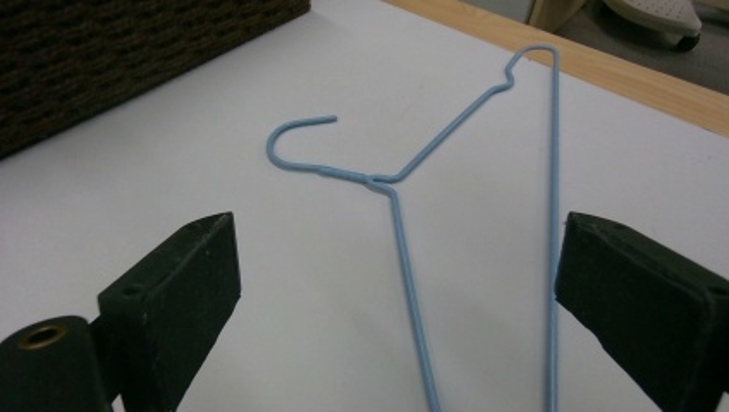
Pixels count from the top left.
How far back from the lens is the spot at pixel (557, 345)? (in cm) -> about 18.0 cm
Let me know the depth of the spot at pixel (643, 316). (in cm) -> about 7.2 cm
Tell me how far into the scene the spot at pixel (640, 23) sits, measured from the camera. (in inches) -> about 55.1 in
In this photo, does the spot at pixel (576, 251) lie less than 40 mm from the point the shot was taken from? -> no
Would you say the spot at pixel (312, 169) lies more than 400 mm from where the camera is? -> no
